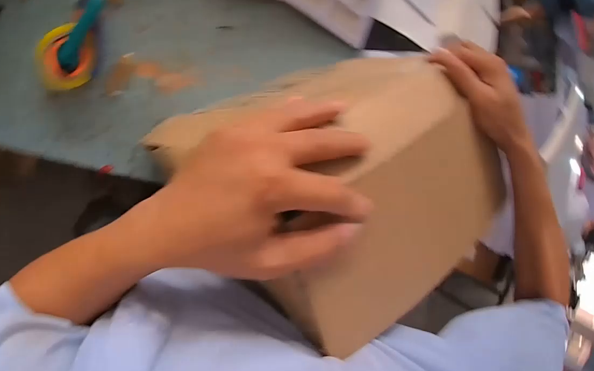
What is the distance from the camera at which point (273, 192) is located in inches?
7.17

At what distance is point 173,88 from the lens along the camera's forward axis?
0.573m

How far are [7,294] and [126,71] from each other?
44.9 cm

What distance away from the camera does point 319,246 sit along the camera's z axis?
206mm

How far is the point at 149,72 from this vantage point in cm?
54.3

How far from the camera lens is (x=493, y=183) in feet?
1.159

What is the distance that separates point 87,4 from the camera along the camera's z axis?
1.277 feet

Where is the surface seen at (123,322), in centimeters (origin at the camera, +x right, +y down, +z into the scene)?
(-13.3, 11.5, 22.2)

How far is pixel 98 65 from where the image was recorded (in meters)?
0.479

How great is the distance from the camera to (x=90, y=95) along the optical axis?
1.597 feet

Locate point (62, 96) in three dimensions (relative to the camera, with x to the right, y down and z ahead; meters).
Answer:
(-0.403, -0.157, 0.454)

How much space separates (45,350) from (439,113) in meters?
0.404

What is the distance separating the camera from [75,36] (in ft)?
1.312

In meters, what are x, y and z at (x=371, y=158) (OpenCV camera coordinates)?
(0.059, -0.020, 0.251)
